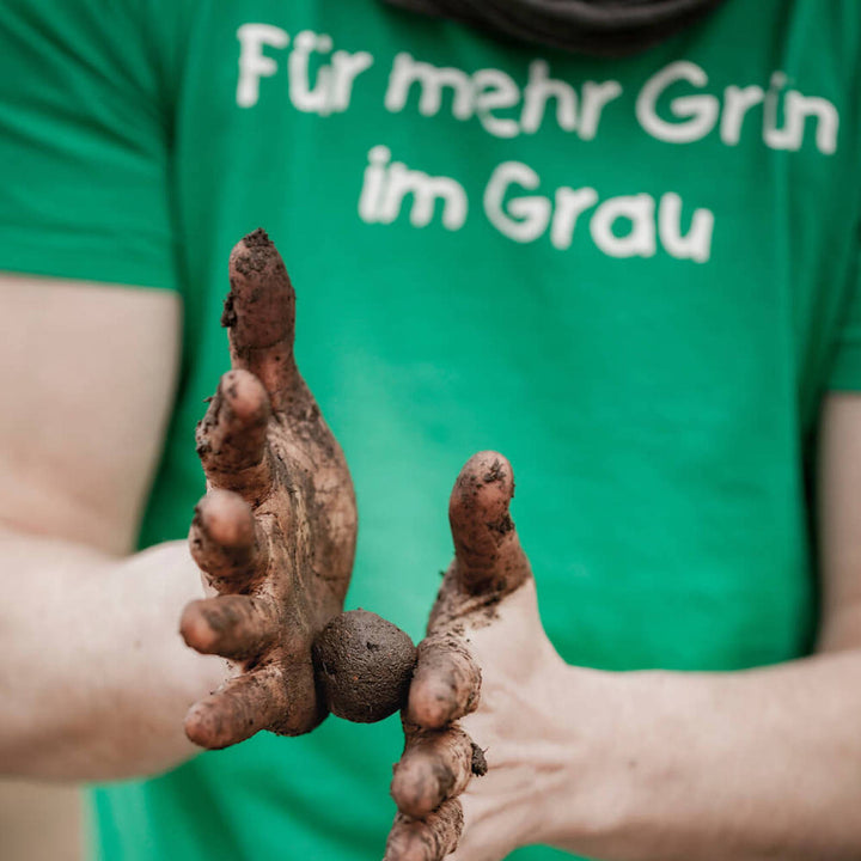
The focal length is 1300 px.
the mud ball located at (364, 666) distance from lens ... 0.418 m
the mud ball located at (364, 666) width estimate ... 0.037 m
